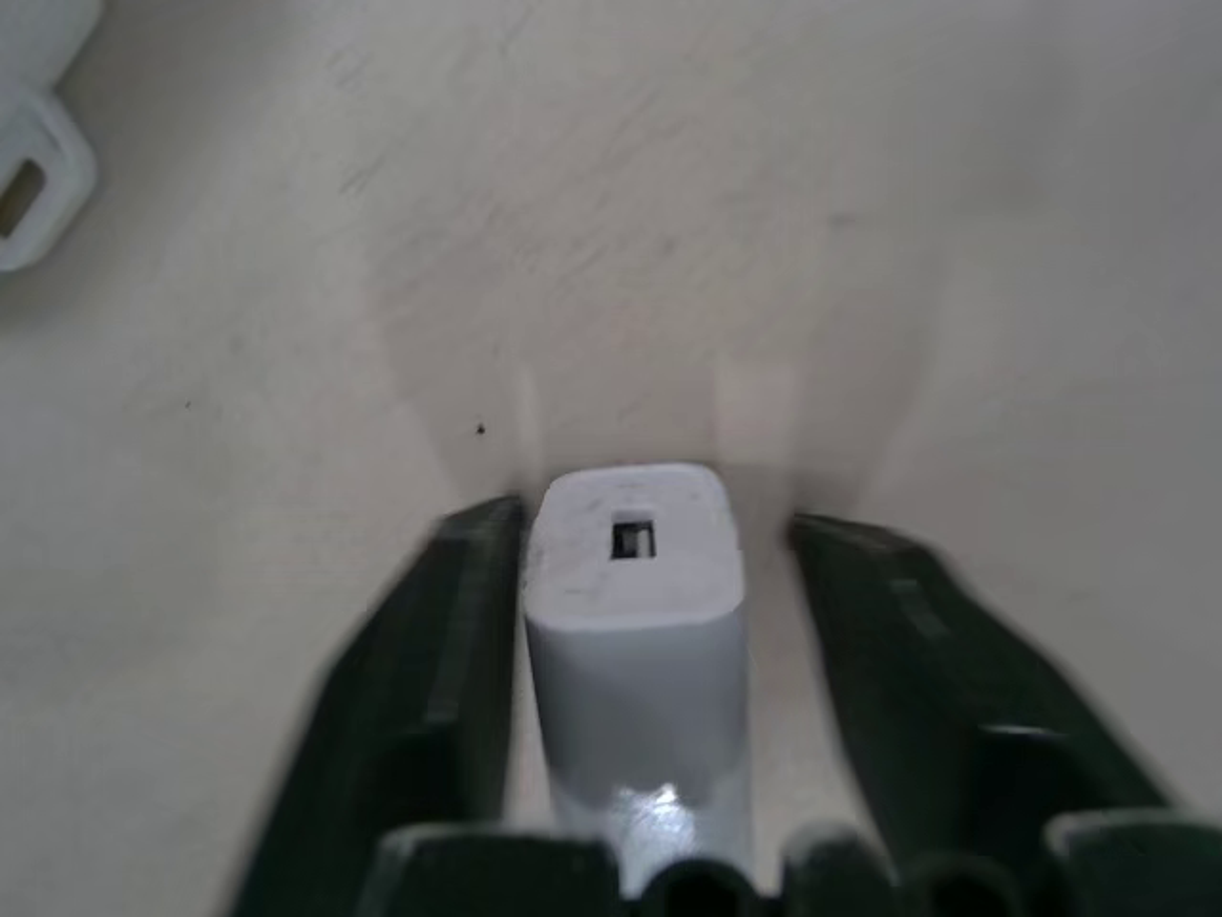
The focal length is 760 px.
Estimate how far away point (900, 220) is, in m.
0.090
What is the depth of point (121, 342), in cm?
9.7
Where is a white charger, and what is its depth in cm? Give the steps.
Location: (634, 558)
Edge pixels: (536, 682), (745, 675)
Span in pixels = sqrt((745 - 536)**2 + (682 - 675)**2) = 209 px
Physical span ~ 2.3 cm
Depth = focal length * physical span / span in pixels = 760 * 2.3 / 209 = 8.4 cm
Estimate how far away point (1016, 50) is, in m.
0.083
